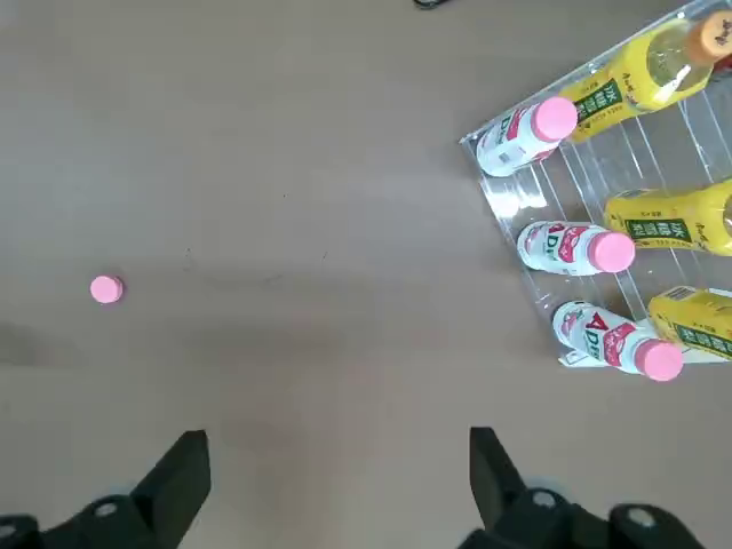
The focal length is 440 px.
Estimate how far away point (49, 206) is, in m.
0.616
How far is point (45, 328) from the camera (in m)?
0.636
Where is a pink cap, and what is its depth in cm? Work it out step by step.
Pixel: (555, 114)
Edge pixels: (547, 100), (560, 139)
Size in the image = sqrt((560 - 547)**2 + (139 - 100)**2) = 41 px
True size ~ 3.7 cm
Distance from the camera = focal length * true size / size in the image = 440 * 3.7 / 41 = 39.7 cm
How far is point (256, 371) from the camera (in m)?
0.640
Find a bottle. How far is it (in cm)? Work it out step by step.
Pixel: (588, 328)
Edge pixels: (608, 363), (627, 320)
Size in the image = sqrt((627 - 608)**2 + (363 - 320)**2) = 47 px
True size ~ 5.2 cm
Distance from the camera = focal length * true size / size in the image = 440 * 5.2 / 47 = 48.7 cm
